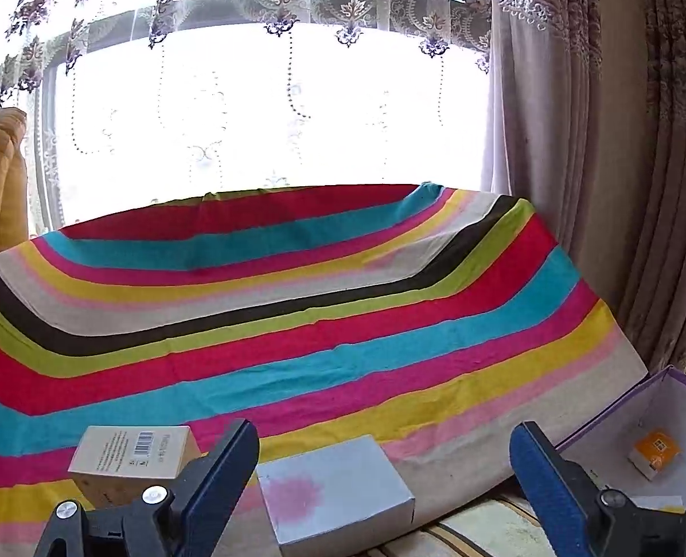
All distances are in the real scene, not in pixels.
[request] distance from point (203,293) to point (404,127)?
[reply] The distance is about 54.4cm.
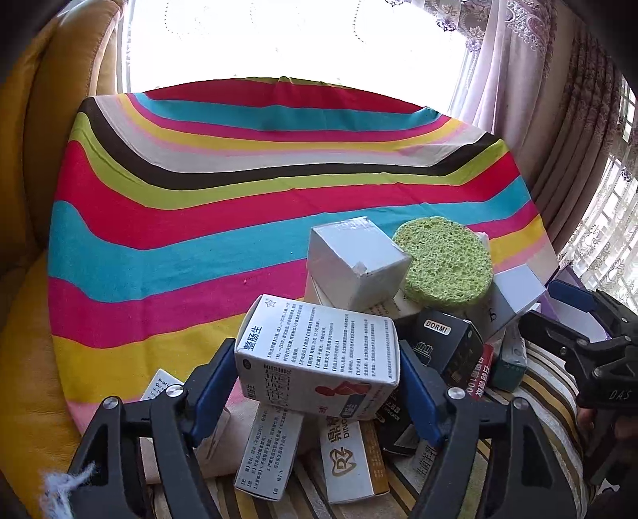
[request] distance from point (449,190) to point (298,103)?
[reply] The distance is about 39.5cm.
